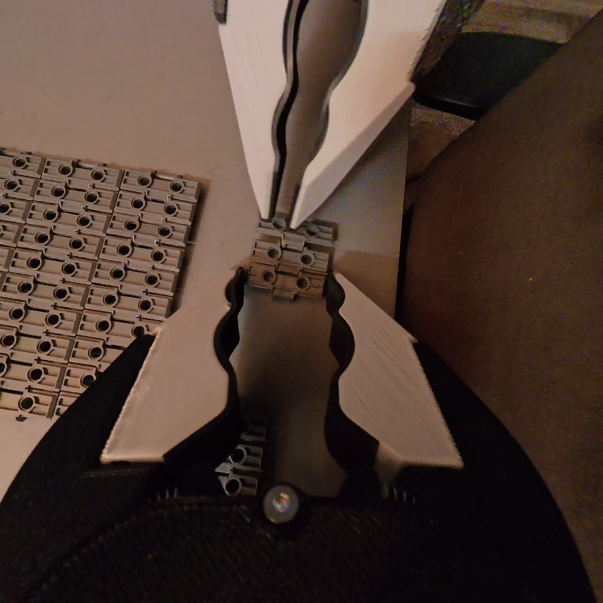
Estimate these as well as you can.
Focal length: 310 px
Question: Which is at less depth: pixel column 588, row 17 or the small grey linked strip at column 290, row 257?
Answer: Looking at pixel column 588, row 17 and the small grey linked strip at column 290, row 257, the camera sits closer to the small grey linked strip at column 290, row 257.

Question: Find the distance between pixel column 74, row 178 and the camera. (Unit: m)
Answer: Pixel column 74, row 178 lies at roughly 0.149 m from the camera.

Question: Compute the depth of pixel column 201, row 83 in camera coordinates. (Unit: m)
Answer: The depth of pixel column 201, row 83 is 0.173 m.

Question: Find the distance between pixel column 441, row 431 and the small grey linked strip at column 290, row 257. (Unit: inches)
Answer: The Euclidean distance from pixel column 441, row 431 to the small grey linked strip at column 290, row 257 measures 4.0 in.

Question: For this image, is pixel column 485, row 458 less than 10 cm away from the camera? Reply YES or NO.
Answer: YES.

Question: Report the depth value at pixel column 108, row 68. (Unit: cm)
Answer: The camera sees pixel column 108, row 68 at a depth of 17.0 cm.

